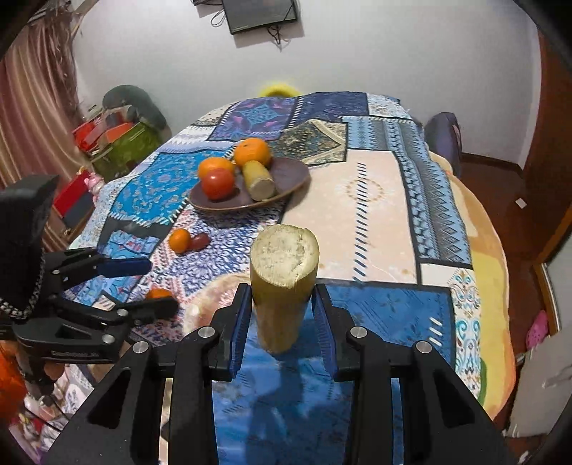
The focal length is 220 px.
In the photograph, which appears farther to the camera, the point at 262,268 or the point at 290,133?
the point at 290,133

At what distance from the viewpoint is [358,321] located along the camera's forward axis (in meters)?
0.18

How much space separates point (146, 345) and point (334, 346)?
0.07 meters

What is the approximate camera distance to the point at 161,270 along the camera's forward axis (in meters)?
0.26

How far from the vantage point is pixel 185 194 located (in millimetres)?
367

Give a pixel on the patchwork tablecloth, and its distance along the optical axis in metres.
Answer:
(372, 200), 0.276 metres

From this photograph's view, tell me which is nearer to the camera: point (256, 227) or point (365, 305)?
point (365, 305)

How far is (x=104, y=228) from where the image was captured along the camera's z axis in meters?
0.37

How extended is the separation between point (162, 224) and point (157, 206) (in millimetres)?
76

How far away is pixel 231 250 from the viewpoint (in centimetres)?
26.6

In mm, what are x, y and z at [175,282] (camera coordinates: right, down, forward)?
(-130, 57, 250)

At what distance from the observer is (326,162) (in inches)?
14.25

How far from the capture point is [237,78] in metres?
1.12

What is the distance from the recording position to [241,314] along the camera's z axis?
0.305 ft

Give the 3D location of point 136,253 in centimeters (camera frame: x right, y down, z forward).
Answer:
(-23.2, 2.6, 30.5)

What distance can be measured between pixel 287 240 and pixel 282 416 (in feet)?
0.49

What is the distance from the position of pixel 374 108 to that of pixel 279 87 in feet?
3.12

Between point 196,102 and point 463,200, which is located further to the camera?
point 196,102
